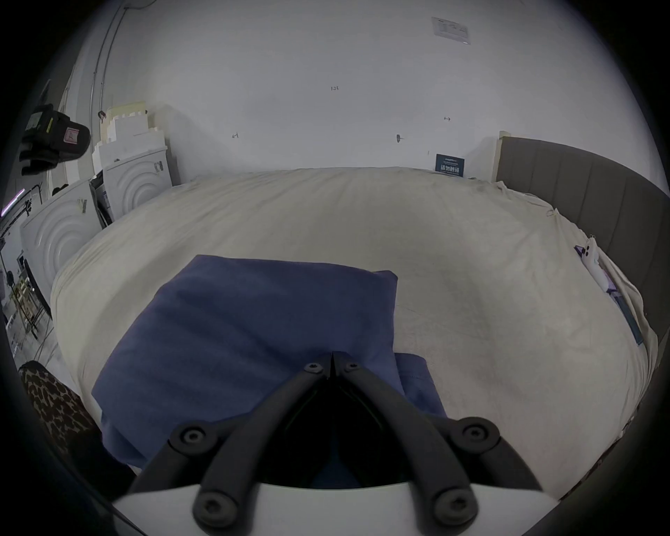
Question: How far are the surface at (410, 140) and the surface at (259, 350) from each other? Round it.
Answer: About 115cm

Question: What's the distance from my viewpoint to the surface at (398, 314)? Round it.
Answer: About 16cm

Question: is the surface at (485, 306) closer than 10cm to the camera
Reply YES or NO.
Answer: NO

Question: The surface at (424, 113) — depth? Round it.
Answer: About 77cm

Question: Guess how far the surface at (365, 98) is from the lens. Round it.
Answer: About 78cm

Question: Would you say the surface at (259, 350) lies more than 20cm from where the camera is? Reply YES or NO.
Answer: NO

